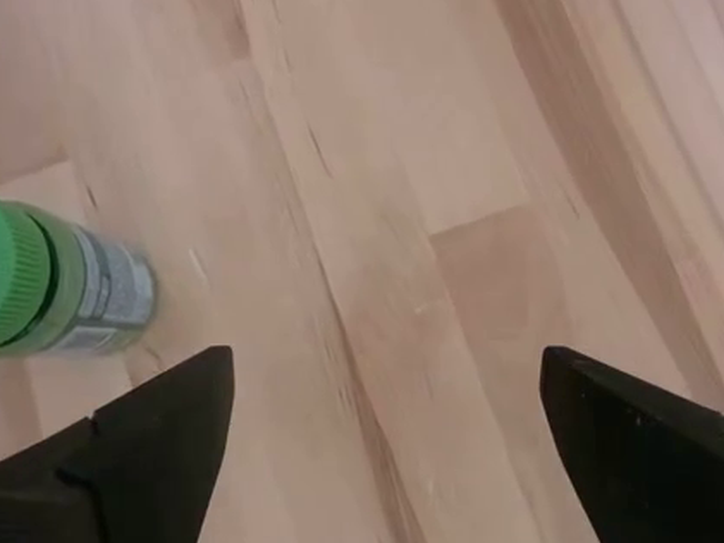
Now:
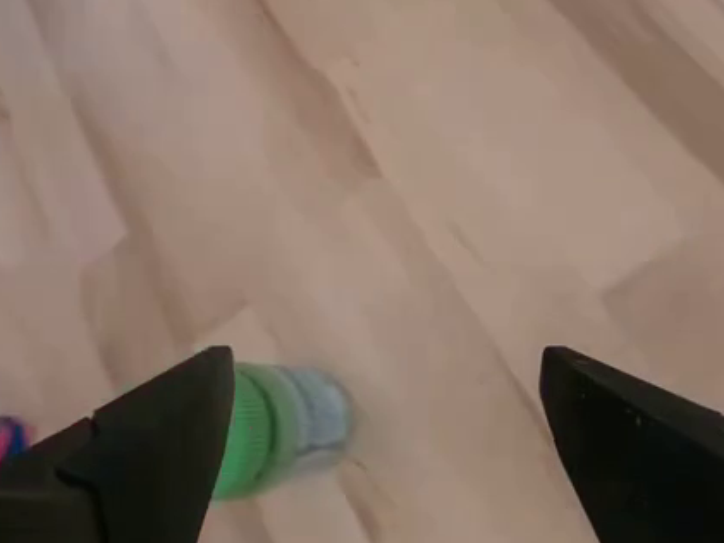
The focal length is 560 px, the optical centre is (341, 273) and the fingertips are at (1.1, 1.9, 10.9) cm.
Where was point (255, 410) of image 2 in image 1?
[34, 257]
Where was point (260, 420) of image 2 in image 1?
[39, 269]
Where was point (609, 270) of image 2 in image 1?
[447, 215]
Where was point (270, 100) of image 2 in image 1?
out of view
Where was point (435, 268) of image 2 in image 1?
[281, 168]
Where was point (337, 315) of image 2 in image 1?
[167, 193]
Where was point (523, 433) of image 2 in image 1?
[327, 349]
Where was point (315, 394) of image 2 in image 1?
[117, 266]
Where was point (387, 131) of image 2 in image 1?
[270, 13]
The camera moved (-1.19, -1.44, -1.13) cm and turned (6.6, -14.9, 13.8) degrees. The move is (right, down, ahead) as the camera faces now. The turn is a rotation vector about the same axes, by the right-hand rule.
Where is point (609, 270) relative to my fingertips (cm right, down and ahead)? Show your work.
Same point in image 1: (447, 215)
Lens distortion: small
With the camera's turn undone = (447, 215) rotated by (-6.6, 14.9, -13.8) degrees = (596, 233)
Parallax in y = 233 - 270 = -37 px
Pixels from centre = 233 - 273 = -40 px
Depth = (focal length × move down - pixels from centre × move ahead) / parallax = (560 × (-1.44) - (-40) × (-1.13)) / (-37) = (-806.4 - 45.2) / (-37) = -851.6 / (-37) = 23.0 cm
Right of the camera = (x - centre x) × depth / focal length = (609 - 341) × 23.0 / 560 = 11.0 cm
Down from the camera = (y - centre y) × depth / focal length = (270 - 273) × 23.0 / 560 = -0.1 cm
Offset = (right, down, depth) - fingertips = (11.0, -0.1, 23.0) - (1.1, 1.9, 10.9) = (9.9, -2.0, 12.1) cm
Is that point where the fingertips would close? no
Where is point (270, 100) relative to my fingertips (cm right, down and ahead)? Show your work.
Same point in image 1: out of view, so can't triangulate
Depth by eye ≈ 30.5 cm
Right of the camera = (x - centre x) × depth / focal length = (270 - 341) × 30.5 / 560 = -3.9 cm
Down from the camera = (y - centre y) × depth / focal length = (100 - 273) × 30.5 / 560 = -9.4 cm
Offset = (right, down, depth) - fingertips = (-3.9, -9.4, 30.5) - (1.1, 1.9, 10.9) = (-5.0, -11.3, 19.6) cm
Is that point where the fingertips would close? no
